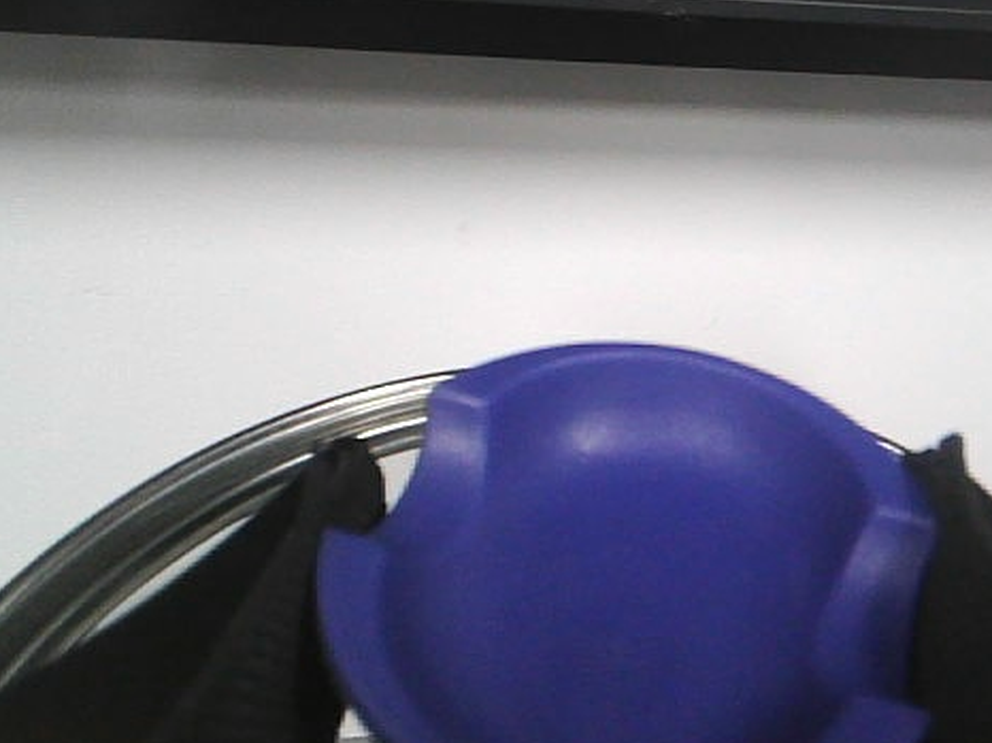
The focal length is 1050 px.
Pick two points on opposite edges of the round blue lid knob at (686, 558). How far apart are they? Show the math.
True size ≈ 5.7 cm
Opposite edges: (320, 558), (924, 558)
Size in pixels = 924 - 320 = 604 px
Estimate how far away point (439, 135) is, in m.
0.382
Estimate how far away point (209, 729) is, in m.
0.070
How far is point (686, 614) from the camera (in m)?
0.109
